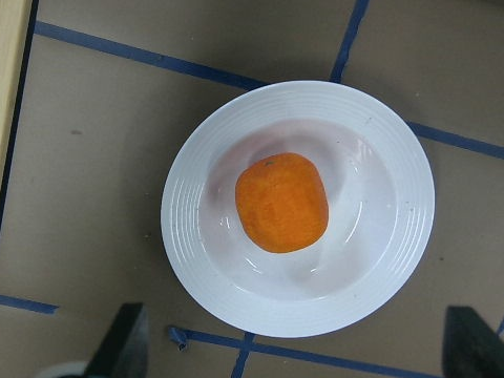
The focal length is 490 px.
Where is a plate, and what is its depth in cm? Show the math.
Pixel: (315, 290)
Edges: (161, 208), (434, 208)
Apparent size = 434 - 161 = 273 px
Actual size ≈ 22.9 cm
Depth = focal length × actual size / apparent size = 490 × 22.9 / 273 = 41.1 cm
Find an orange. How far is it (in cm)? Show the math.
Pixel: (280, 195)
Edges: (266, 157), (297, 249)
Apparent size = √((297 - 266)² + (249 - 157)²) = 97 px
Actual size ≈ 7.5 cm
Depth = focal length × actual size / apparent size = 490 × 7.5 / 97 = 37.9 cm
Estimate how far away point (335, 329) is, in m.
0.442
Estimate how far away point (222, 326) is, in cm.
46.9
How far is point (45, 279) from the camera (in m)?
0.438
